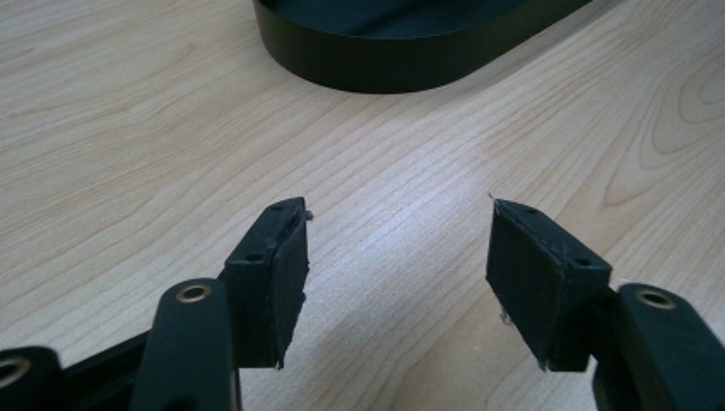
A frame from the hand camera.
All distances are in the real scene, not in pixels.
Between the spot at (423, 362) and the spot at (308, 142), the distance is 10.6 cm.
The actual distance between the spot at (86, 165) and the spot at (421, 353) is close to 16.4 cm.
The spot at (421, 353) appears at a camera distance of 11.9 cm.
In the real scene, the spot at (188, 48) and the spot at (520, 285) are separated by 22.2 cm, point to point.
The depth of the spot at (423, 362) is 11.8 cm.
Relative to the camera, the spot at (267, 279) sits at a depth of 6.9 cm.
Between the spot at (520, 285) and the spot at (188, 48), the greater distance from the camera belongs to the spot at (188, 48).
